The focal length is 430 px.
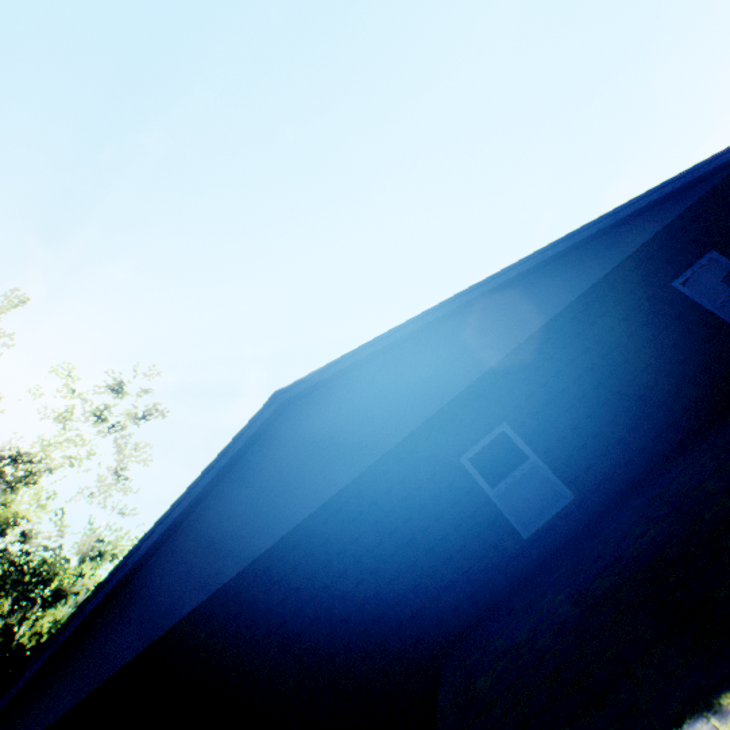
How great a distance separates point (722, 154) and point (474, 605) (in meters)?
9.17

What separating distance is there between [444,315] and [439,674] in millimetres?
5779

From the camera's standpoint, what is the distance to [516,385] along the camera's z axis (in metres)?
7.77

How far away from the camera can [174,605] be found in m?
8.23

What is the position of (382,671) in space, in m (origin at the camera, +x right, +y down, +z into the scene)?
(0.29, 4.62, 6.77)

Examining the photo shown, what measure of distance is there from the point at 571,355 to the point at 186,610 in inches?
326

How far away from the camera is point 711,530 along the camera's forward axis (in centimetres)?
400

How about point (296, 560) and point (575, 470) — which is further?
point (296, 560)

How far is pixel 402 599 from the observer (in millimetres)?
7050

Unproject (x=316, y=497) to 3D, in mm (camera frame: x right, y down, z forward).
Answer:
(-875, 2432, 8166)

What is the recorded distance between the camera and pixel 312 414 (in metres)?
8.86

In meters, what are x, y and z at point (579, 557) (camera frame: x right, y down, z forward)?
(2.95, 2.64, 5.93)

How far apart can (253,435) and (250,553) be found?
2115 mm

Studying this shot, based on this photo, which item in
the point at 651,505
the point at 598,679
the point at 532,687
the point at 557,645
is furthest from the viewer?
the point at 651,505

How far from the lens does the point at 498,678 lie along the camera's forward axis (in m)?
4.69

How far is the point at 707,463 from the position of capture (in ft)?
17.8

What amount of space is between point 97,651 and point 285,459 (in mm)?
4686

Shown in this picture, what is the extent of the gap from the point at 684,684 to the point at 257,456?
24.4ft

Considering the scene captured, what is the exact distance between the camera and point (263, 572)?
7936 mm

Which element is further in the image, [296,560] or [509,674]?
[296,560]

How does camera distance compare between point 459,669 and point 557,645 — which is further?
point 459,669

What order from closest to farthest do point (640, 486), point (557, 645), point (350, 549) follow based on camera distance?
point (557, 645)
point (640, 486)
point (350, 549)

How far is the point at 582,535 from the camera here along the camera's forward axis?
6579mm
